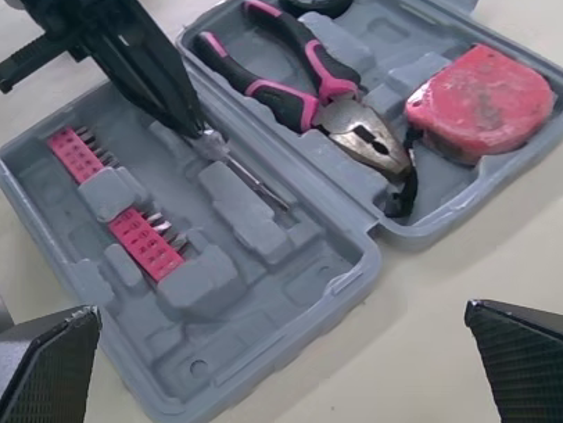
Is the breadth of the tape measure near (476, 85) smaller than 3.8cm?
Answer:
no
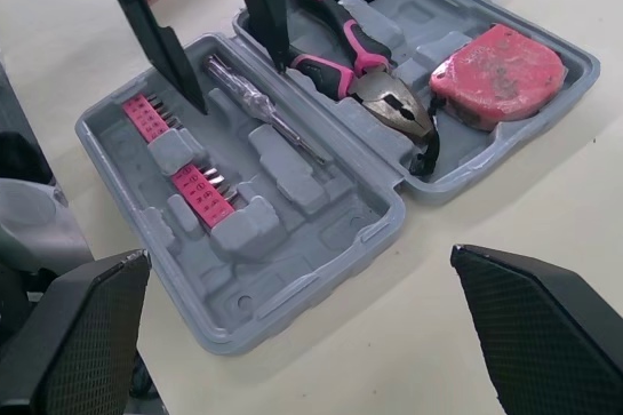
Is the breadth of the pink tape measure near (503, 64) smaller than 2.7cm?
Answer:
no
